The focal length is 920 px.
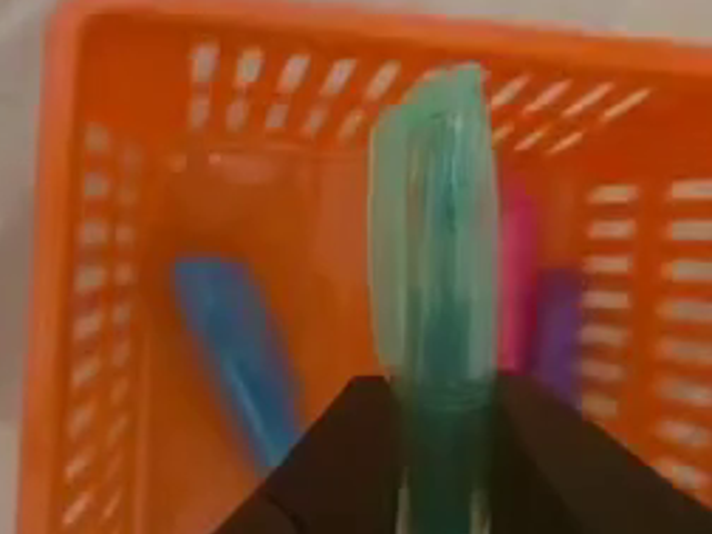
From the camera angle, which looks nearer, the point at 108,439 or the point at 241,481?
the point at 108,439

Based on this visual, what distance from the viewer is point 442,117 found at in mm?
103

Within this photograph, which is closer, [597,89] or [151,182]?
[597,89]

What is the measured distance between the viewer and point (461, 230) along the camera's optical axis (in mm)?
102

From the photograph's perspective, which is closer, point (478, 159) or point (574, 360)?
point (478, 159)

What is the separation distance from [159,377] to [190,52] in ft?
0.23

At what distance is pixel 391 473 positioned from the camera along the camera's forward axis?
79 mm

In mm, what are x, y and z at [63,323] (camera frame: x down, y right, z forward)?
(8, -40, 125)

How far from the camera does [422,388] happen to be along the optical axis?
0.335ft

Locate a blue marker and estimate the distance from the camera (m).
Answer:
(235, 377), 0.174 m

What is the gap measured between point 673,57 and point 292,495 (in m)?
0.10

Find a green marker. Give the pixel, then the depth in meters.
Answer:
(436, 309), 0.101 meters

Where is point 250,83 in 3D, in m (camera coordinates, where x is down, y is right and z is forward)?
(-0.030, -0.017, 0.150)

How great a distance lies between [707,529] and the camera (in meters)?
0.07

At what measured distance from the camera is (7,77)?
172 millimetres

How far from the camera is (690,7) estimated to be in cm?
19.7

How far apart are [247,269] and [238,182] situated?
0.056 ft

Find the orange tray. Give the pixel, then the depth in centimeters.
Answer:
(122, 252), 15.8 centimeters

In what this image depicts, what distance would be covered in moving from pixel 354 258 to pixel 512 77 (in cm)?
5.6

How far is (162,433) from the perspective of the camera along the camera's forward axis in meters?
0.18
